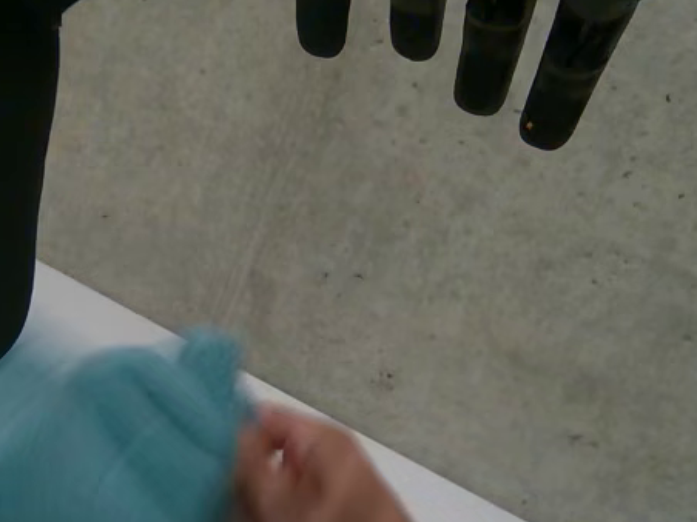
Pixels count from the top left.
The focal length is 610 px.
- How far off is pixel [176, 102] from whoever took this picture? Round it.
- 73 centimeters.
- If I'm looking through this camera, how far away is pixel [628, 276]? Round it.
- 62 centimeters.
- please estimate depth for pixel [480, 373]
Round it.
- 66 centimeters.
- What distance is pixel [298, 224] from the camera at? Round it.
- 71 centimeters.
